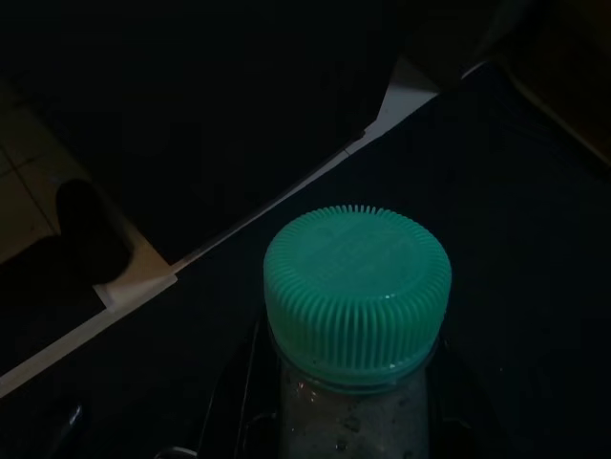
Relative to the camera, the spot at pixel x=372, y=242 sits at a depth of 71 mm.
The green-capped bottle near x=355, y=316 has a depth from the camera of 60 mm.
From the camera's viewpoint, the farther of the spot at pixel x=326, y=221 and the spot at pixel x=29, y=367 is the spot at pixel x=29, y=367.
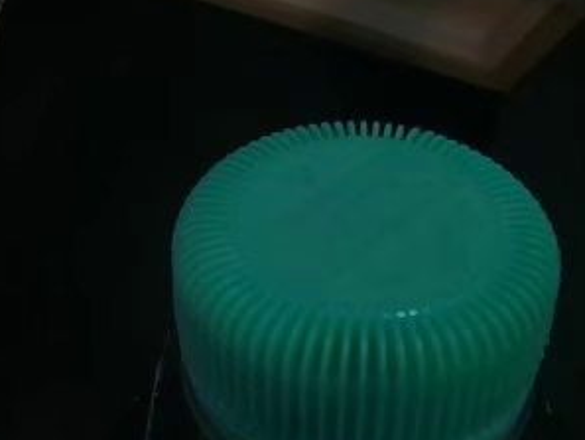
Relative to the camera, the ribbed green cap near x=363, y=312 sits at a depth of 61 mm.
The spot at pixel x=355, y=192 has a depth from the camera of 73 mm.
